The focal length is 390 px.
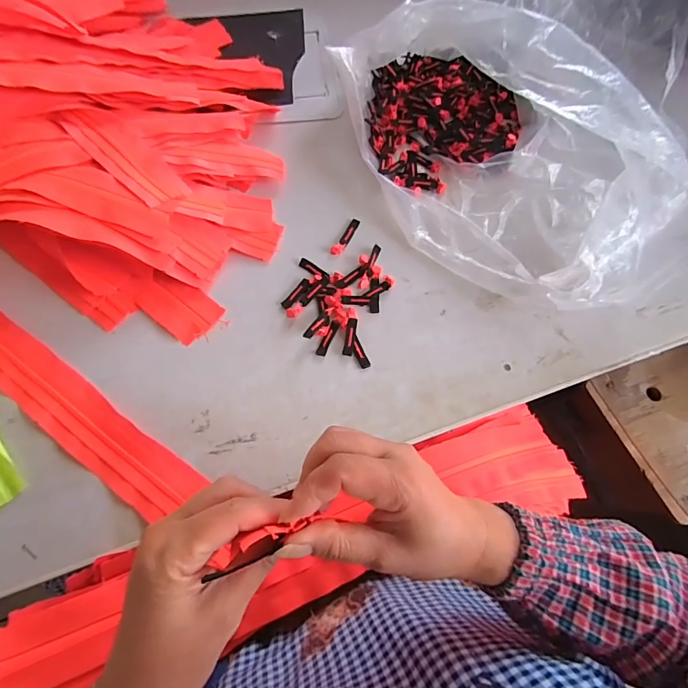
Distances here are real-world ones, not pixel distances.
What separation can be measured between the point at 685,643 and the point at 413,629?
0.169 m

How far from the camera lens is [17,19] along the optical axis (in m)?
0.497

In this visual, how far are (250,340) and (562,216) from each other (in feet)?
1.515

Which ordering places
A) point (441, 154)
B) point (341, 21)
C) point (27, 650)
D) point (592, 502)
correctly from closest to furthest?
point (27, 650) < point (441, 154) < point (341, 21) < point (592, 502)

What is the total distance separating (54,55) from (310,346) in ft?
1.617

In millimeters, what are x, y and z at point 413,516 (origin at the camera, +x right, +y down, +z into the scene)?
(37, 92, 211)

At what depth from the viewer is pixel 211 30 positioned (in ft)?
2.223

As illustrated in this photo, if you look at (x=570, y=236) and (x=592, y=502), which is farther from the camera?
(x=592, y=502)

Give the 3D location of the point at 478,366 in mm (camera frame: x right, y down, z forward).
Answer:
(160, 26, 465)

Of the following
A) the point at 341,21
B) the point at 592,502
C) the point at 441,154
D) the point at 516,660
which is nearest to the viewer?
the point at 516,660

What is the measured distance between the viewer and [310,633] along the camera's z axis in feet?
1.212

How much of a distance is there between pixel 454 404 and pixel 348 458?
10.36 inches

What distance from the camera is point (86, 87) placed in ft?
1.627

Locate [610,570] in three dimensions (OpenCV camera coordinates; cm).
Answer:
(17.4, 14.7, 25.6)

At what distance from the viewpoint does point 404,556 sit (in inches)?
8.63

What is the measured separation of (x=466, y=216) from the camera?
536 mm

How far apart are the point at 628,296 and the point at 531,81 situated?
0.291 meters

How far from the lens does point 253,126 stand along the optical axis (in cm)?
58.6

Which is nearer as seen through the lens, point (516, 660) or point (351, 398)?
point (516, 660)

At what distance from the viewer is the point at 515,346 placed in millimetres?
477

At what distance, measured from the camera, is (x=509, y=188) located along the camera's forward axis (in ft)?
1.832

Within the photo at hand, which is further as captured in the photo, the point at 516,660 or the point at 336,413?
the point at 336,413

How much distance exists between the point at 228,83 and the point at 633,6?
2.050 ft
